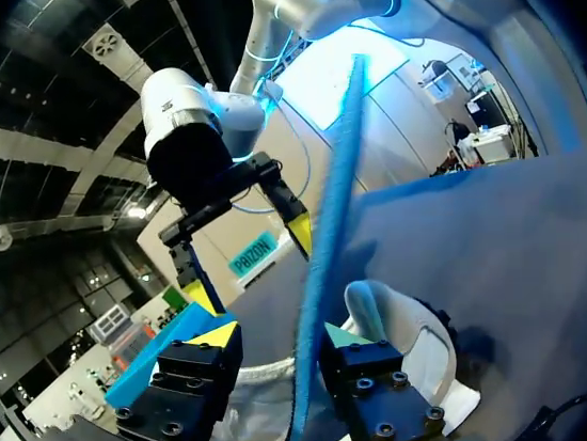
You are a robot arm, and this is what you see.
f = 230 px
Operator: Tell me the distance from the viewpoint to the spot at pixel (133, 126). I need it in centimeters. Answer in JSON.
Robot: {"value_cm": 444.0}
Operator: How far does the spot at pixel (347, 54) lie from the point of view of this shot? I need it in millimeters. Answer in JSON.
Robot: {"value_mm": 1470}
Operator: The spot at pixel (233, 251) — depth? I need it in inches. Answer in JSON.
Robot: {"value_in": 93.1}
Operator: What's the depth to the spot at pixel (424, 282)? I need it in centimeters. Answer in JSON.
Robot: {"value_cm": 23.3}
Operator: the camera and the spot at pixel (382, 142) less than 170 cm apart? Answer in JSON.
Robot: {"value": false}
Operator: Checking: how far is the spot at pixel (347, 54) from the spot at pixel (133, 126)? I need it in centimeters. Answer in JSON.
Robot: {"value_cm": 556.1}
